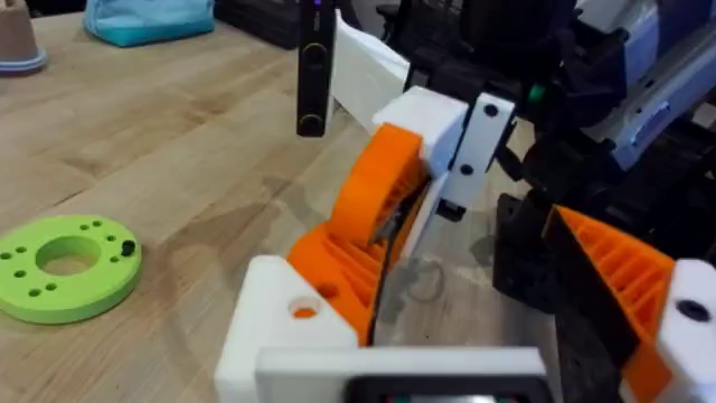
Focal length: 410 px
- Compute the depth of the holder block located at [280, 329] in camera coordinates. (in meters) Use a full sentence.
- Looking through the camera, the holder block located at [280, 329] is about 0.112 m away.
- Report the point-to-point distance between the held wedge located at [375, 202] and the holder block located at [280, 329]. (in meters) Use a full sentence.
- As the crow flies, the held wedge located at [375, 202] to the holder block located at [280, 329] is 0.067 m.
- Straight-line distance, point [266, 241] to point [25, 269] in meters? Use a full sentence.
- Point [25, 269] lies at a distance from point [266, 241] of about 0.174 m.
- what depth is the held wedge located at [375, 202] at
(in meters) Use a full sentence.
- Along the camera's viewing axis, the held wedge located at [375, 202] is 0.162 m out.
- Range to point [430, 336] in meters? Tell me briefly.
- The picture puts point [430, 336] at a depth of 0.350 m.
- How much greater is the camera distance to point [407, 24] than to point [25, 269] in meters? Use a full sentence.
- From the viewpoint, point [407, 24] is farther than point [25, 269] by approximately 1.419 m.
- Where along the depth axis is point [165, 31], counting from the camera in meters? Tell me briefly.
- The camera sees point [165, 31] at a depth of 0.624 m.
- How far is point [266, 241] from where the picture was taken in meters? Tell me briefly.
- Point [266, 241] appears at a camera distance of 0.377 m.
